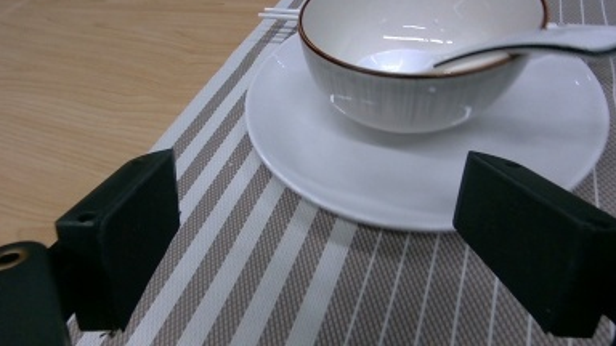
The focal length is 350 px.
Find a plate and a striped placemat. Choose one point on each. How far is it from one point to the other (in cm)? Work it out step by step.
Plate: at (380, 177), depth ≈ 19.2 cm
Striped placemat: at (278, 274), depth ≈ 16.9 cm
Offset across the image ≈ 7.3 cm
Depth offset = 19.2 − 16.9 = 2.3 cm
Straight-line distance = √(offset across the image² + depth offset²) = √(7.3² + 2.3²) = 7.7 cm
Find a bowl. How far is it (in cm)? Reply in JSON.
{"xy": [401, 8], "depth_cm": 22.0}
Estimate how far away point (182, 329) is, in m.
0.160
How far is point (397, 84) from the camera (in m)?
0.147
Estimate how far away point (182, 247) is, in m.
0.188
